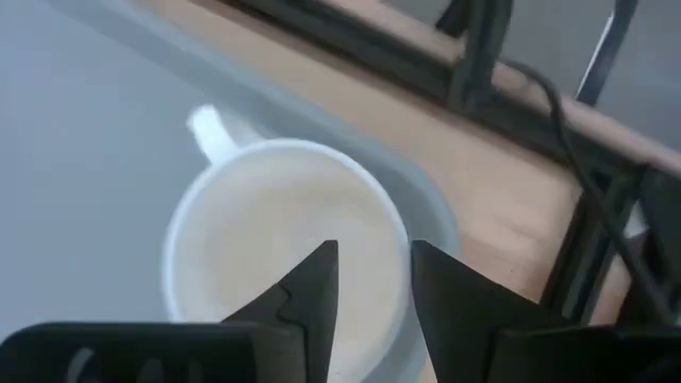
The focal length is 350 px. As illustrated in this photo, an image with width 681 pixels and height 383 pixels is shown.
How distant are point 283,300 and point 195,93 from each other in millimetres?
186

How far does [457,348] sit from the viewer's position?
0.073 m

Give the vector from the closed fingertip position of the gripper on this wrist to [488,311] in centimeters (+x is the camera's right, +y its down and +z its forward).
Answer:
(1.6, 0.3, -4.6)

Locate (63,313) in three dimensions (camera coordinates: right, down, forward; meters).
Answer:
(-0.163, 0.069, 0.200)

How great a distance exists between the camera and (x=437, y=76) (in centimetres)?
21.3

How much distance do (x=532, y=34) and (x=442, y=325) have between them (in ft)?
0.722

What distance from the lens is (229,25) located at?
0.209m

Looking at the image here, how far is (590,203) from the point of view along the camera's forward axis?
227 mm

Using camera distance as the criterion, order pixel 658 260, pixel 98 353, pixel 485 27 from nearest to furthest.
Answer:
pixel 98 353 < pixel 485 27 < pixel 658 260

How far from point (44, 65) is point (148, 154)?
7.9cm

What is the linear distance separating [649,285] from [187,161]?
306 mm

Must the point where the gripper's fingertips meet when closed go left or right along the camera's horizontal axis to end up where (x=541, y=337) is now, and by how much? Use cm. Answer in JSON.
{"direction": "right", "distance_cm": 1.7}

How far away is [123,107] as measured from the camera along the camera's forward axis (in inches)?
8.16

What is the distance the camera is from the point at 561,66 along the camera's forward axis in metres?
0.225

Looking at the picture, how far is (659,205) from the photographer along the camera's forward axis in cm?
22.1

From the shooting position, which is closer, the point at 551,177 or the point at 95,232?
the point at 95,232

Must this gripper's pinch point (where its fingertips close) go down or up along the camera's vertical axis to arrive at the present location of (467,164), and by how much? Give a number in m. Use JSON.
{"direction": "up", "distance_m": 0.038}

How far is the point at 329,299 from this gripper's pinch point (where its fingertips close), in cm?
3.1

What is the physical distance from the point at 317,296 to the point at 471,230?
0.177 m

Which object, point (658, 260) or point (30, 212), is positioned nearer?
point (30, 212)

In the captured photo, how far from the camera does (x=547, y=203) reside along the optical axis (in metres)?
0.229

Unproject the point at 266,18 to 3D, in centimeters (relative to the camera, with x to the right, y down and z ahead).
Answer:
(-4.8, -11.1, 21.6)

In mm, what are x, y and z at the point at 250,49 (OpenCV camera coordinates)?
(-56, -88, 208)

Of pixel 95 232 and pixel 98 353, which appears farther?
pixel 95 232

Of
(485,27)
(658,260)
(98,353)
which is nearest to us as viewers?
(98,353)

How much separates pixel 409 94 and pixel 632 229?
0.171m

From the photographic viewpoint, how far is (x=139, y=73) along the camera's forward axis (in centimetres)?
20.9
